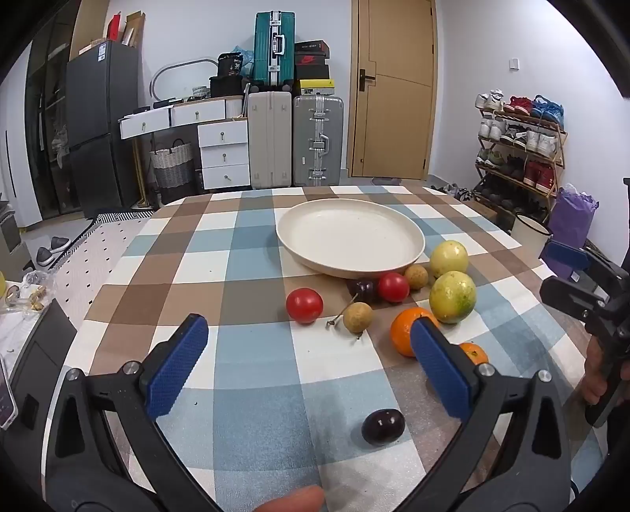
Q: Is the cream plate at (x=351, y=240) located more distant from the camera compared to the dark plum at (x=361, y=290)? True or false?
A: true
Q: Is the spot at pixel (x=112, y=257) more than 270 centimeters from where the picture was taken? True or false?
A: false
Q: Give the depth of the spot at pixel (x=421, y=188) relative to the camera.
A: Around 59.2 centimeters.
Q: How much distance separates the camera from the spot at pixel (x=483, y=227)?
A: Depth: 40.8 centimeters.
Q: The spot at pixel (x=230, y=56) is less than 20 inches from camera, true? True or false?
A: false
